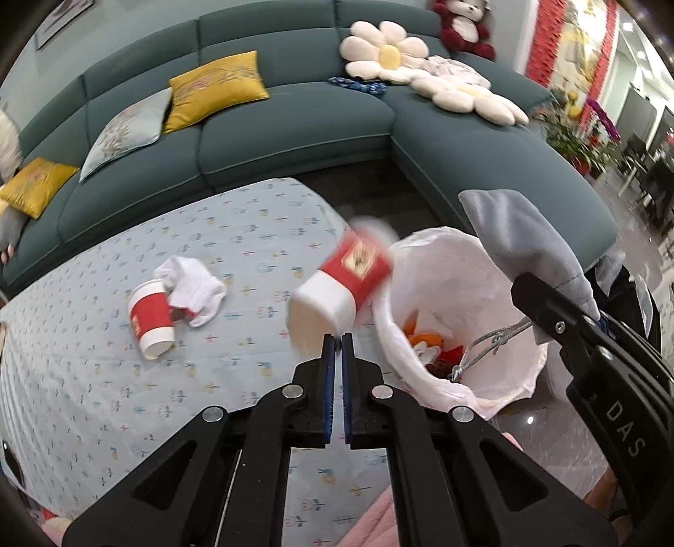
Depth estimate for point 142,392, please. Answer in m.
0.238 meters or so.
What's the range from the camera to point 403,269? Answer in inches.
It's about 13.3 inches away.
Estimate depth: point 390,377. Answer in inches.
Approximately 10.4 inches.
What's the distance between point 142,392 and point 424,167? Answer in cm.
They're about 83.7 centimeters apart.
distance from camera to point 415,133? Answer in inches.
That's 28.6 inches.
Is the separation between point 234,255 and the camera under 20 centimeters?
no
